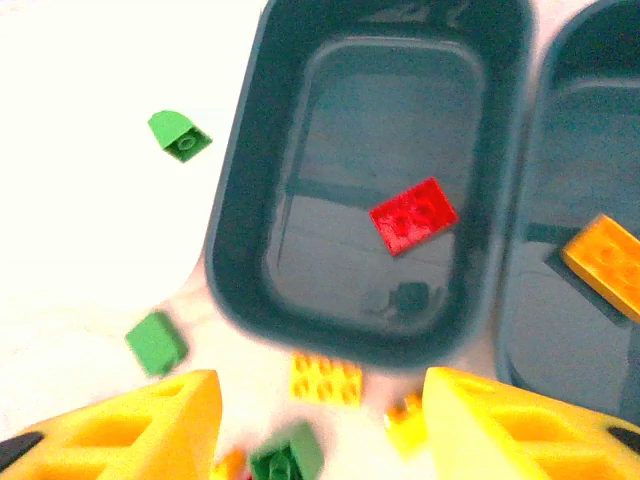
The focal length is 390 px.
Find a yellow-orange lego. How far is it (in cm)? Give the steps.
Location: (321, 380)
Edge pixels: (291, 376), (361, 384)
Size in pixels = √((361 − 291)² + (384 − 376)²) = 70 px
Physical size ≈ 4.7 cm
Depth = focal length × physical size ÷ size in pixels = 390 × 4.7 ÷ 70 = 26.2 cm
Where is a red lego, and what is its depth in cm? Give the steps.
Location: (414, 215)
Edge pixels: (380, 234), (446, 198)
Size in pixels = √((446 − 380)² + (234 − 198)²) = 75 px
Physical size ≈ 4.7 cm
Depth = focal length × physical size ÷ size in pixels = 390 × 4.7 ÷ 75 = 24.4 cm
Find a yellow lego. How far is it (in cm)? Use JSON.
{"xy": [603, 254], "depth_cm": 22.9}
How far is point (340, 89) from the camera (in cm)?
30.0
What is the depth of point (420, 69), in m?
0.29
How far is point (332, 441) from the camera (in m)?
0.27
